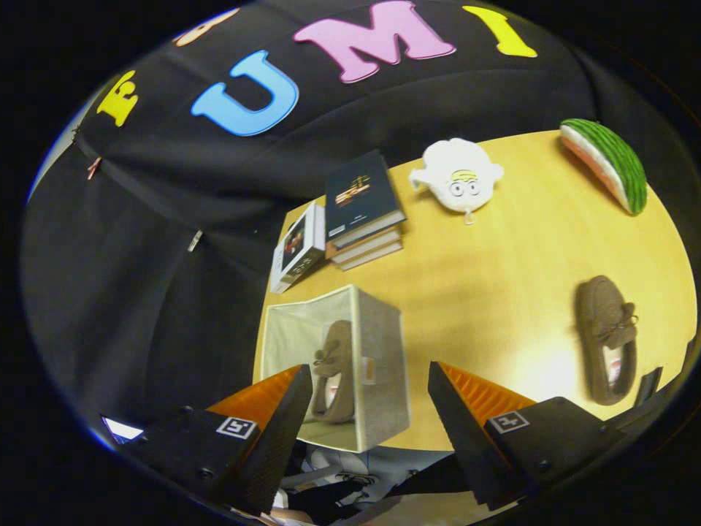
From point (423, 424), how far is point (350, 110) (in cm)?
87.1

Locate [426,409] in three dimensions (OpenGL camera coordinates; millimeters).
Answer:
(124, -288, -323)

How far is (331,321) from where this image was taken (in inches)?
17.90

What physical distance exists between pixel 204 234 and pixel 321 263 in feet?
2.462

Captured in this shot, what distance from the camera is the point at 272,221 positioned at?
40.15 inches

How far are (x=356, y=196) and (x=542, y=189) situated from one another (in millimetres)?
417

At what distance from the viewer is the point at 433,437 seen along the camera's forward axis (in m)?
0.284

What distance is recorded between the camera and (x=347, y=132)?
636 mm

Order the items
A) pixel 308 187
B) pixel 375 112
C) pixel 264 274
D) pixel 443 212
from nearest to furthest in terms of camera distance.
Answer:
pixel 443 212, pixel 375 112, pixel 308 187, pixel 264 274

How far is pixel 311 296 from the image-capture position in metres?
0.623

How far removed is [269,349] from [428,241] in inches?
15.68

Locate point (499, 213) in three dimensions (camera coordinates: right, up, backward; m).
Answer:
(0.303, 0.121, -0.414)

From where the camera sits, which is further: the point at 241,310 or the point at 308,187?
the point at 241,310

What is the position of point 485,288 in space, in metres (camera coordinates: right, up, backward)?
(0.235, -0.049, -0.371)

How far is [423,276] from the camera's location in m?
0.457

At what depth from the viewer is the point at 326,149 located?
697 millimetres

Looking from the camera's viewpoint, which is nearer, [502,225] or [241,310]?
[502,225]

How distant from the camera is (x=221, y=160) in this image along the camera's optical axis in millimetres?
706

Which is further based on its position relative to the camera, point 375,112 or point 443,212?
point 375,112

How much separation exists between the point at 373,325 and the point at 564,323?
1.016 feet

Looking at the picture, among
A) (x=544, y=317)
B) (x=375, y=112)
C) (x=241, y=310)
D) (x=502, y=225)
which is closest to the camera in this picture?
(x=544, y=317)

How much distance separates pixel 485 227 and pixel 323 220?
377 mm

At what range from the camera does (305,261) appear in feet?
1.845
